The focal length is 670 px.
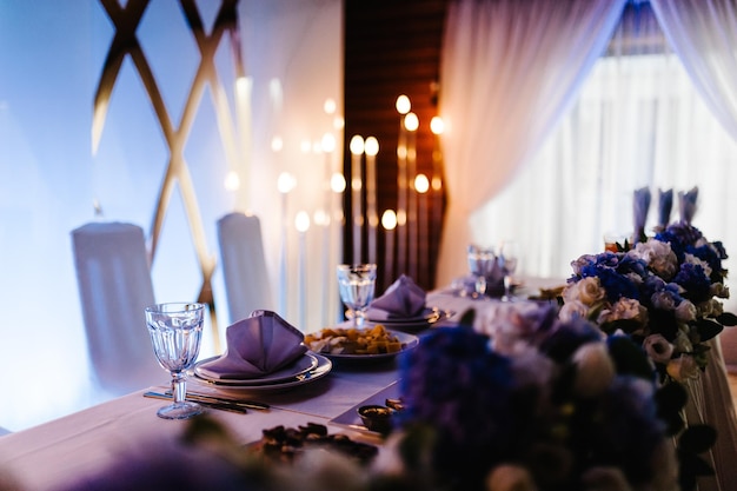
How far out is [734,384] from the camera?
3645 millimetres

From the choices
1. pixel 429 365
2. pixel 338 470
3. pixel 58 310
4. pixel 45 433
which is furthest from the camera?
pixel 58 310

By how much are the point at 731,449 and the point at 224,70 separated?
3069mm

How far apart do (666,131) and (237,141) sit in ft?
8.28

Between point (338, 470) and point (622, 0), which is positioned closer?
point (338, 470)

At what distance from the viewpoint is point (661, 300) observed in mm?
1096

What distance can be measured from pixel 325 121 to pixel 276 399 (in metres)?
3.62

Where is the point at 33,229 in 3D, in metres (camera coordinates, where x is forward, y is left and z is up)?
(2.64, 1.33, 0.07)

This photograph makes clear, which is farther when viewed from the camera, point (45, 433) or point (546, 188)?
point (546, 188)

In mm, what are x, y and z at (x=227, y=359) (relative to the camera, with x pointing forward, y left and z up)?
(1306, 276, -224)

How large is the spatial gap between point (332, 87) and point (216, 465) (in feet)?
14.6

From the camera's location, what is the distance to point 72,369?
2.83 metres

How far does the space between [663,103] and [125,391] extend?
3.36 metres

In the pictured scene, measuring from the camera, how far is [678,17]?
374 centimetres

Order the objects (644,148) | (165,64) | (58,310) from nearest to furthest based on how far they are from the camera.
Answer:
1. (58,310)
2. (165,64)
3. (644,148)

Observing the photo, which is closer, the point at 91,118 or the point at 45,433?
the point at 45,433

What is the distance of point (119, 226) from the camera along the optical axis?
6.79ft

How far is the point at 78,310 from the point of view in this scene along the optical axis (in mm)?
2859

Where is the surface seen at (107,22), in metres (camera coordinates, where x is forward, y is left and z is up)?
(2.97, 1.16, 0.99)

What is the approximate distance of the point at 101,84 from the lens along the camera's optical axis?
2951 millimetres

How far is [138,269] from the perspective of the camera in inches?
81.7

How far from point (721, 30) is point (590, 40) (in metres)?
0.69

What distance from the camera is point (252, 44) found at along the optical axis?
3.97 meters
